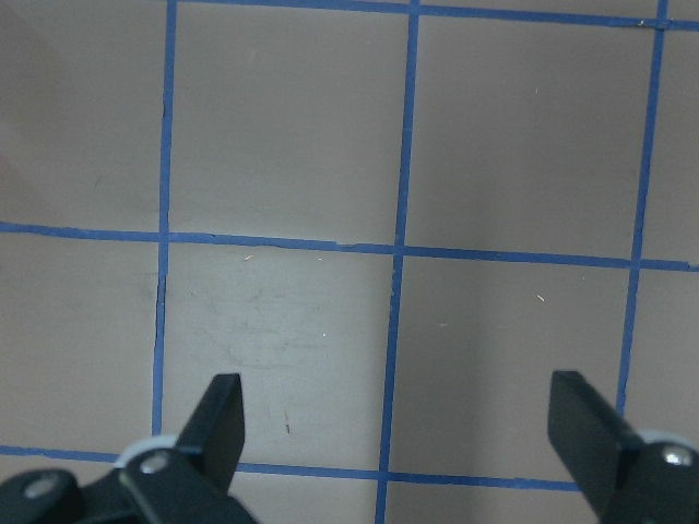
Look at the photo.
Looking at this photo, what's the depth of the spot at pixel (264, 110), in millimetres?
Answer: 511 millimeters
How far is the spot at pixel (260, 359) from me, looking through this camera, in millimetres?
Answer: 529 millimeters
What distance is the spot at pixel (69, 258) from the camera at, in millimetres?
Answer: 524 millimeters
Checking: how far is the spot at pixel (277, 301) from my camera right now, in millimetres?
Answer: 525 millimeters
Checking: how far is the spot at pixel (285, 173) from the spot at pixel (260, 359), in millimetres?
Answer: 194 millimeters
distance camera the spot at pixel (31, 400)
Give it in millimetres.
Answer: 534 millimeters
